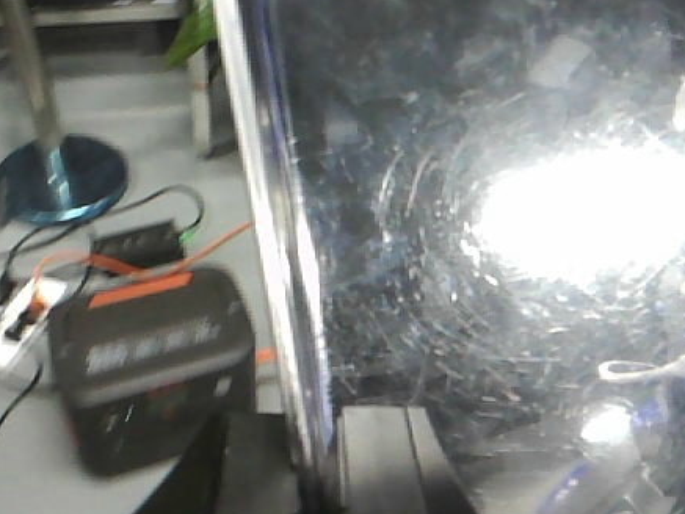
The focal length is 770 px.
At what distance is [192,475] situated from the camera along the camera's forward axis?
0.10 metres

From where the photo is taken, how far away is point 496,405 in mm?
177

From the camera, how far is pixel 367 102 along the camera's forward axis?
0.17 m

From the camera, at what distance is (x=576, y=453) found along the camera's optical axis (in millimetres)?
181

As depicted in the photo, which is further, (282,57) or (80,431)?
(80,431)

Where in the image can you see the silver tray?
(522,210)

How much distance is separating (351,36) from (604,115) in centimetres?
6.3

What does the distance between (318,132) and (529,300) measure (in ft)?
0.20

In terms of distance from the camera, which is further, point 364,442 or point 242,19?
point 242,19

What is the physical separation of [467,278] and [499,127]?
3.4 cm

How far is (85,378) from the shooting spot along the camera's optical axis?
122.6cm

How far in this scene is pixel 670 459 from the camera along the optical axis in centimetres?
19.0

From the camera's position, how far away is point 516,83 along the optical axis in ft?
0.58

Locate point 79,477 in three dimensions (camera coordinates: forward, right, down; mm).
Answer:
(1215, -414, 346)

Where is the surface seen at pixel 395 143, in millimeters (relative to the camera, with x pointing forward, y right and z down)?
(167, 11, -24)

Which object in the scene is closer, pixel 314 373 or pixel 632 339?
pixel 314 373

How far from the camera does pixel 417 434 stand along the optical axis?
106mm

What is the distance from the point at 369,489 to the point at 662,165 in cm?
12.8
